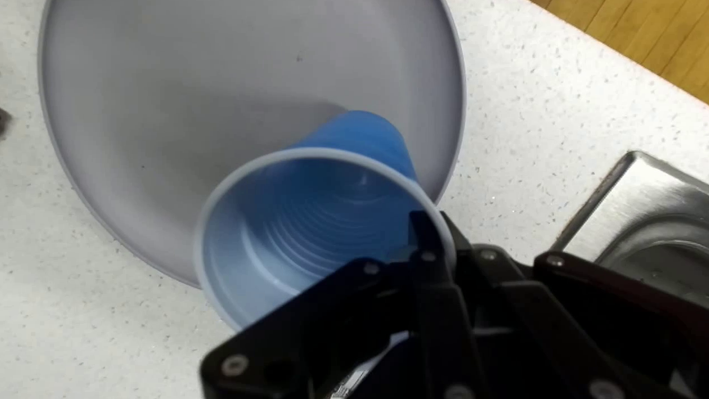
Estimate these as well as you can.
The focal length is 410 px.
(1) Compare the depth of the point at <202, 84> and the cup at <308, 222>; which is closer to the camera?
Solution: cup at <308, 222>
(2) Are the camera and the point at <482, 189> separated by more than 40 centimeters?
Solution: no
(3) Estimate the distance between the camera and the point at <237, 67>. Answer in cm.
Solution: 26.0
